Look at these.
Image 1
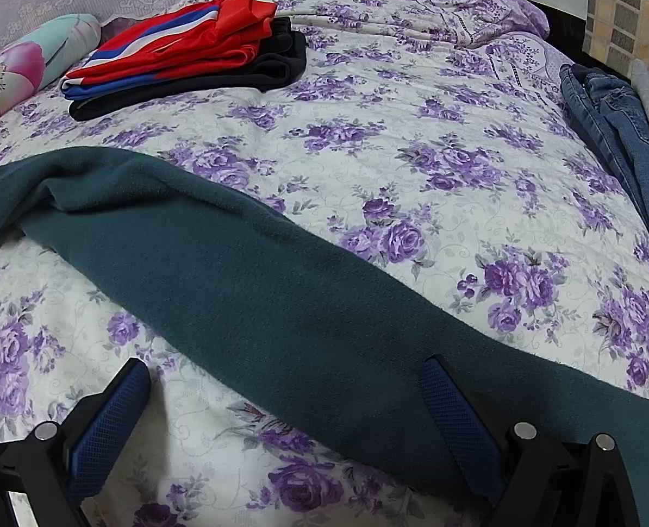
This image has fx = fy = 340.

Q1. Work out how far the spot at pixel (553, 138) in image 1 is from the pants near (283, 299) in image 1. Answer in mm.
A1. 311 millimeters.

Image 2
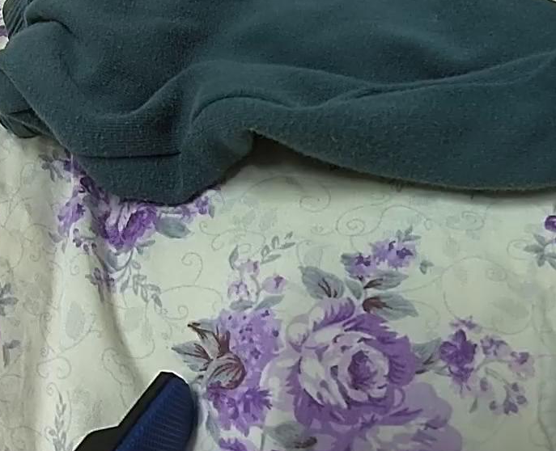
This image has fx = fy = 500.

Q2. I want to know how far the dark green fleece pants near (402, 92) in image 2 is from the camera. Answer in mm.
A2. 119 millimeters.

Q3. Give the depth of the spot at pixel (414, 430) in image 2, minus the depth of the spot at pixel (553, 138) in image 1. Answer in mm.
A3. -163 millimeters.

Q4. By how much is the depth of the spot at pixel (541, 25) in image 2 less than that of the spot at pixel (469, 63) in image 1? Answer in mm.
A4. 263 millimeters.

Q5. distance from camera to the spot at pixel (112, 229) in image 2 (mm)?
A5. 140 millimeters.

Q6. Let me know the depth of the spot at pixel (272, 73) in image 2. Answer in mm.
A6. 129 millimeters.

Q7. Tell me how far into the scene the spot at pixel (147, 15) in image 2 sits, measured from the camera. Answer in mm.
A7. 156 millimeters.

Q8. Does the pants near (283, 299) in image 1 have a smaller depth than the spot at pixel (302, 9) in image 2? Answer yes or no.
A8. Yes.

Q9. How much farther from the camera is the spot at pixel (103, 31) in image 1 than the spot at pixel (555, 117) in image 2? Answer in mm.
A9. 408 millimeters.

